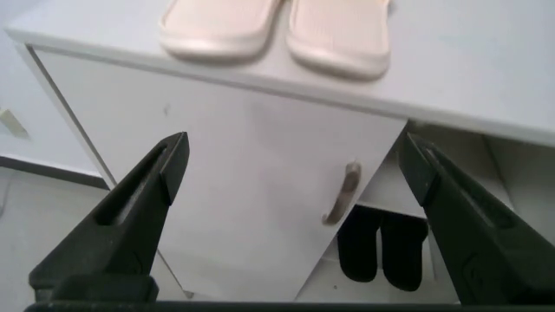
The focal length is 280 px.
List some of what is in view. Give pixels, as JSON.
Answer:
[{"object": "black slippers", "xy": [401, 252]}]

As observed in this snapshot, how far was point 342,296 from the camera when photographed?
666 millimetres

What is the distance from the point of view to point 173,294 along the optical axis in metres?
0.759

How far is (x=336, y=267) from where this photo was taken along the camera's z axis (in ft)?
2.317
